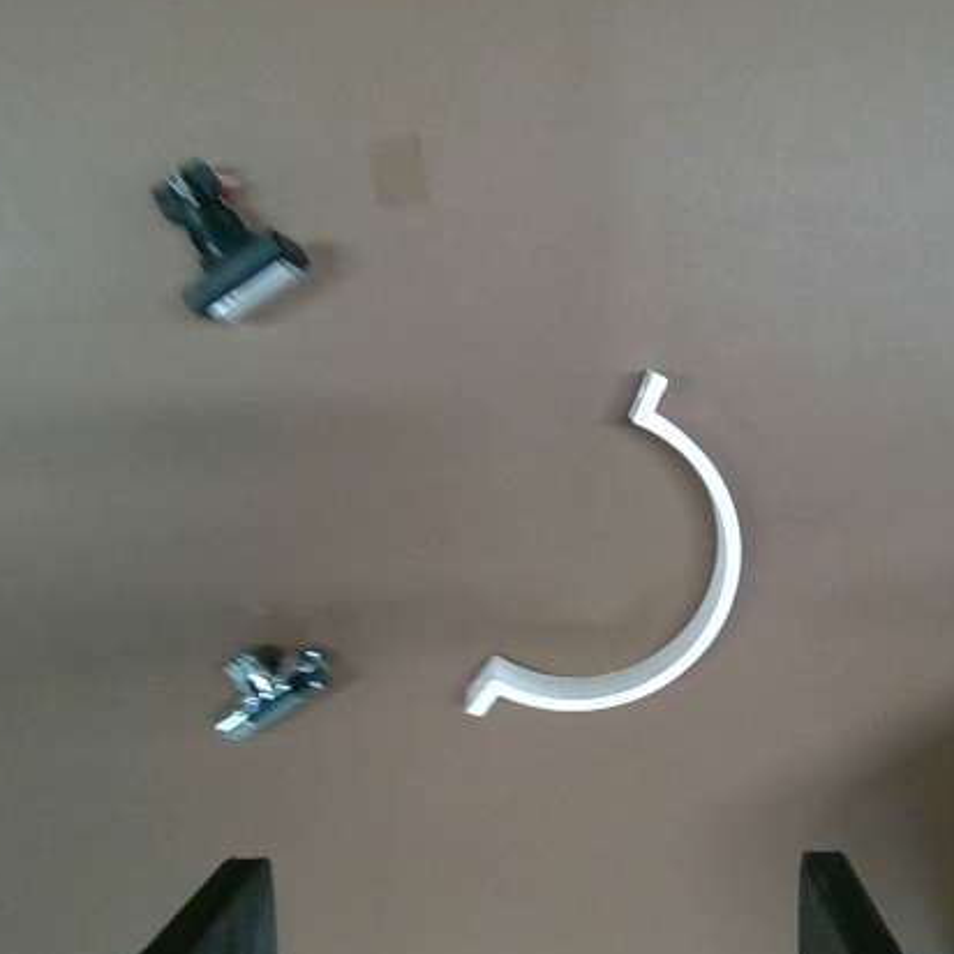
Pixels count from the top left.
<question>I need to line up with the white curved strip at 502,677. How far sideways? Measure in metres. No need to be exact.</question>
<answer>left 0.04 meters</answer>
<question>Along the tool's pointing axis, how far past the tip is the white curved strip at 502,677? Measure in metres. No need to be exact.</question>
<answer>0.29 meters</answer>
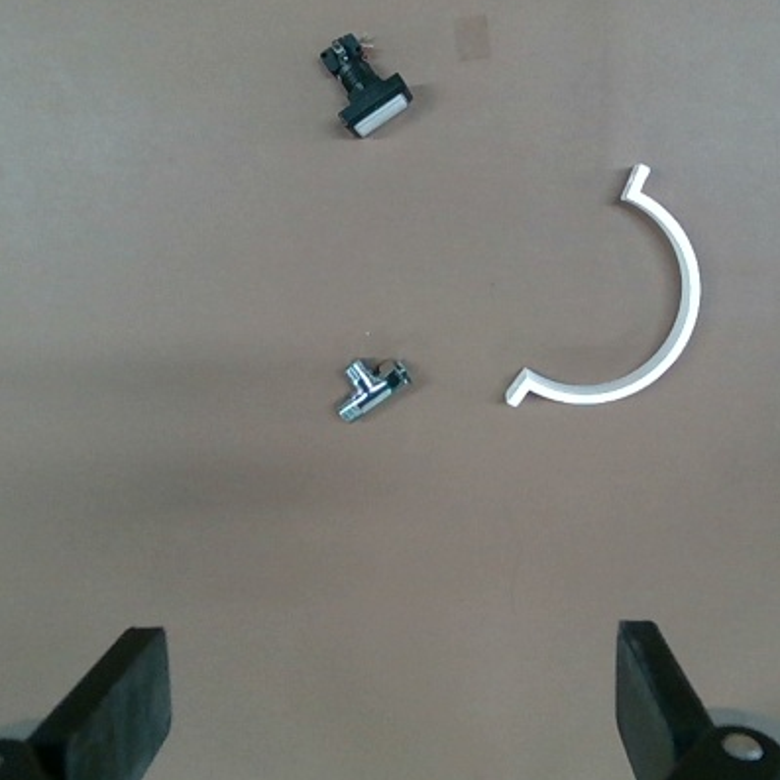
<question>I need to line up with the white curved strip at 527,384. How far sideways? Measure in metres. No need to be exact.</question>
<answer>right 0.07 meters</answer>
<question>Along the tool's pointing axis, how far past the tip is the white curved strip at 527,384? Measure in metres. No need to be exact.</question>
<answer>0.40 meters</answer>
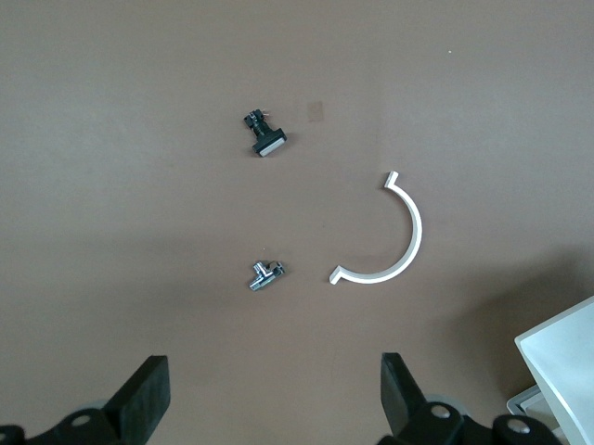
<question>I need to line up with the white curved strip at 366,278. How far sideways? Measure in metres. No need to be exact.</question>
<answer>right 0.11 meters</answer>
<question>Along the tool's pointing axis, how far past the tip is the white curved strip at 366,278? Measure in metres. No need to be exact.</question>
<answer>0.39 meters</answer>
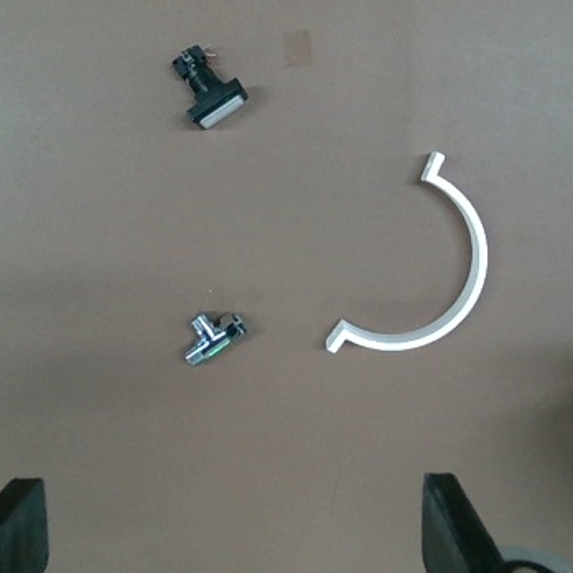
<question>I need to line up with the white curved strip at 389,341. How far sideways? Measure in metres. No need to be exact.</question>
<answer>right 0.11 meters</answer>
<question>Along the tool's pointing axis, how far past the tip is the white curved strip at 389,341? Measure in metres. No need to be exact.</question>
<answer>0.39 meters</answer>
